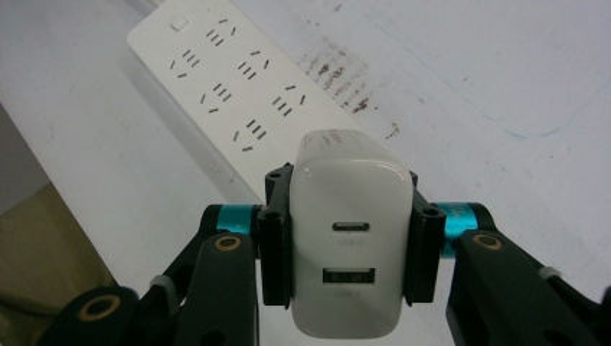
Input: Find the real distance, not the image one, between the white charger near 349,245 and the power strip near 238,94.
Output: About 18.5 cm
Input: If I drew a straight line from pixel 366,325 to pixel 559,139, how long would it be?
Output: About 23.2 cm
Input: Would the white charger near 349,245 be farther from the viewpoint than the power strip near 238,94? (yes/no)
Output: No
Input: Depth ordering question: pixel 366,325 in front of pixel 559,139 relative to the camera? (yes/no)
Output: Yes
Input: what depth is pixel 343,71 at
Output: About 26.1 cm
Input: How far apart are pixel 358,323 and pixel 510,257 in real space, point to point?
Output: About 4.3 cm
Input: Verify: pixel 352,188 has smaller depth from the camera than pixel 237,38. (yes/no)
Output: Yes
